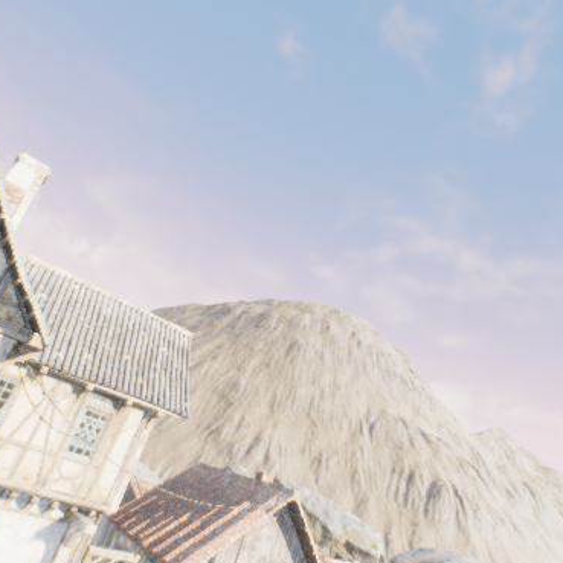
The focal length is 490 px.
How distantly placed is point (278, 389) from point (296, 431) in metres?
9.42

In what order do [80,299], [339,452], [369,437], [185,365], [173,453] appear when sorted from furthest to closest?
[369,437] > [339,452] > [173,453] > [185,365] > [80,299]

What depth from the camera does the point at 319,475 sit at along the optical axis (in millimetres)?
60459

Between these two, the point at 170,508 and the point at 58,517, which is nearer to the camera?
the point at 58,517

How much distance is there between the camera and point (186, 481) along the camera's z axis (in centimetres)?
2093

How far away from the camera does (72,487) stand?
1326 cm

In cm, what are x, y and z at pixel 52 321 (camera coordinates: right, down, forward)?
(-638, 120, 1436)

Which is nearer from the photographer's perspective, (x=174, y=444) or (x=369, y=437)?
(x=174, y=444)

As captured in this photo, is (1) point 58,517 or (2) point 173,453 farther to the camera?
(2) point 173,453

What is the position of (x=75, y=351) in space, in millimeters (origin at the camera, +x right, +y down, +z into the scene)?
(-5631, 2026, 13995)

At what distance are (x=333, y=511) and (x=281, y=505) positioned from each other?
25906mm

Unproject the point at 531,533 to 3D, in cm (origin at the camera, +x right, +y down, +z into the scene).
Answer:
(4061, 4099, 7366)

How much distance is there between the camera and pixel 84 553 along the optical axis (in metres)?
13.7

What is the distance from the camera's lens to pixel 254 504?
16.6 m

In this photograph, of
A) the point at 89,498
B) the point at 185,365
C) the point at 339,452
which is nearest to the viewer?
the point at 89,498

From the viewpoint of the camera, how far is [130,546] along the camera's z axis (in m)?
17.5

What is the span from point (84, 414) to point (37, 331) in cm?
443

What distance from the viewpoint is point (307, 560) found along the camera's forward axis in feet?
55.9

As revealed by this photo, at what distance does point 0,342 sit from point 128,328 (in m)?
5.86

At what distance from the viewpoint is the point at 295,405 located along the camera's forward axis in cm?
7396

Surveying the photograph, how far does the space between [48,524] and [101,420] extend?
116 inches

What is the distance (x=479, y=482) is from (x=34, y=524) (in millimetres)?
72574

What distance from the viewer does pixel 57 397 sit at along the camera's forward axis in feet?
44.0
